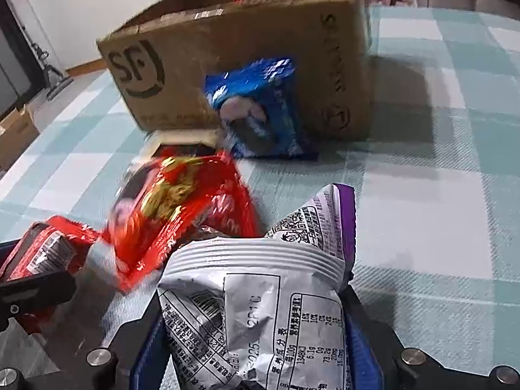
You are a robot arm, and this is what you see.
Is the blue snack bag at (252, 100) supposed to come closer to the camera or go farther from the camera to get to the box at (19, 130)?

farther

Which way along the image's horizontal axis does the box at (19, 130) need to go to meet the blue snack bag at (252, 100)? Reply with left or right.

right

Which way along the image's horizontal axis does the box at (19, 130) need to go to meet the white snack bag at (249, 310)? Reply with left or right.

right

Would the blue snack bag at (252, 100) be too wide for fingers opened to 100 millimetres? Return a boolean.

false

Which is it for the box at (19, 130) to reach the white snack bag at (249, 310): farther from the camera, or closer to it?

closer

